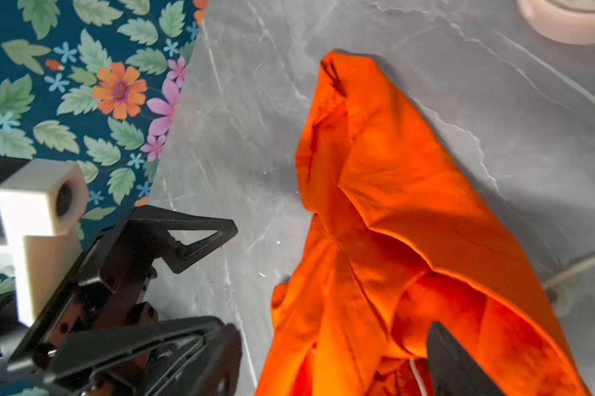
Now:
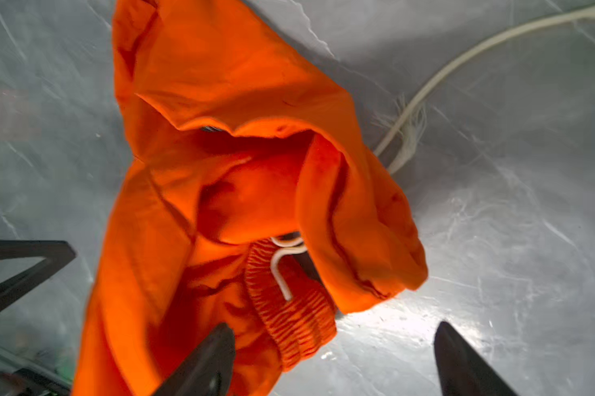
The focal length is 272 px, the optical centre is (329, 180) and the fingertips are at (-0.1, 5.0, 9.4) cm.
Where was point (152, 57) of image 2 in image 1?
[351, 156]
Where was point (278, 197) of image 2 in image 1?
[455, 328]
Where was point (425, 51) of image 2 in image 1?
out of view
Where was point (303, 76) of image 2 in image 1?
[477, 212]
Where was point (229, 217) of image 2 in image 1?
[408, 326]
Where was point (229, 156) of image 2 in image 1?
[410, 269]
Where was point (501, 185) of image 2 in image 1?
out of view
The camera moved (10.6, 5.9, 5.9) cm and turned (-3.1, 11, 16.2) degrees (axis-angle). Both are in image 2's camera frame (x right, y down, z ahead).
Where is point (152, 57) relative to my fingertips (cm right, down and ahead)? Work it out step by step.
In image 1: (351, 156)
Lens distortion: small
Corrected for the turn = (351, 156) rotated by (3.1, -11, -16.2) degrees = (289, 143)
Disparity in x = 289 - 152 = 137 px
Pixels from centre = 289 - 329 = -40 px
Depth = (focal length * move right - pixels from centre * move ahead) / disparity = (272 * 10.6 - (-40) * 5.9) / 137 = (2883.2 - (-236)) / 137 = 3119.2 / 137 = 22.8 cm
Right of the camera ≈ -15.0 cm
Down from the camera ≈ -9.8 cm
Offset = (right, down, depth) - fingertips = (-15.0, -9.8, 22.8) - (-0.1, 5.0, 9.4) = (-14.9, -14.8, 13.4) cm
Between the fingers? no
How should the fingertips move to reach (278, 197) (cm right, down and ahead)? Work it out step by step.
In image 1: (455, 328)
Lens distortion: small
Corrected for the turn = (455, 328) rotated by (3.1, -11, -16.2) degrees = (424, 270)
Disparity in x = 424 - 278 = 146 px
Pixels from centre = 424 - 329 = 95 px
Depth = (focal length * move right - pixels from centre * move ahead) / disparity = (272 * 10.6 - 95 * 5.9) / 146 = (2883.2 - 560.5) / 146 = 2322.7 / 146 = 15.9 cm
Right of the camera = (x - centre x) * depth / focal length = (278 - 329) * 15.9 / 272 = -3.0 cm
Down from the camera = (y - centre y) * depth / focal length = (197 - 180) * 15.9 / 272 = 1.0 cm
Offset = (right, down, depth) - fingertips = (-3.0, 1.0, 15.9) - (-0.1, 5.0, 9.4) = (-2.9, -4.0, 6.5) cm
Between the fingers? no
